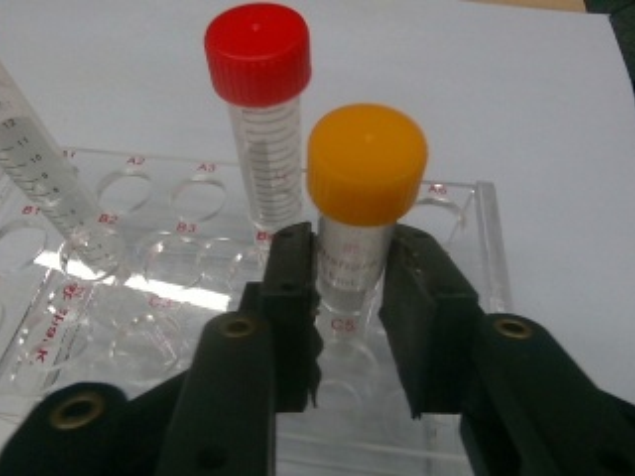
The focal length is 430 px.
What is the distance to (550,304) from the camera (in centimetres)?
18.9

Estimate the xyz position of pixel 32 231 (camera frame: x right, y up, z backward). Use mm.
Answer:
(-84, 2, -124)

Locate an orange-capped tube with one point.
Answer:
(366, 165)

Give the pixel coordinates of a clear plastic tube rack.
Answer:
(481, 246)

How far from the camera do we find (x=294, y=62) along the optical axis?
8.1 cm

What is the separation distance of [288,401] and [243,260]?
0.05 metres

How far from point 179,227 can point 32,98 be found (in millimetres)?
209

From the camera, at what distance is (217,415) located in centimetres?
5.3

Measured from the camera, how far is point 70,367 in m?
0.11

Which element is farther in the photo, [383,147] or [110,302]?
[110,302]

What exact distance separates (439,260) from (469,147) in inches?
6.98

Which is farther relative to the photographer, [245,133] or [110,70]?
[110,70]

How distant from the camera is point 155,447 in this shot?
63 mm

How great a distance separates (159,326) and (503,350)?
0.278ft

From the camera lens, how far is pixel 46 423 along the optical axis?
5.4 cm

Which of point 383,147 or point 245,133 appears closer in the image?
point 383,147

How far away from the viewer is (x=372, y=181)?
69mm

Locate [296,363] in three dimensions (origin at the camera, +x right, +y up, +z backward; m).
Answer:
(-0.004, -0.022, -0.077)

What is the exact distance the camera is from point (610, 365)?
0.17 meters
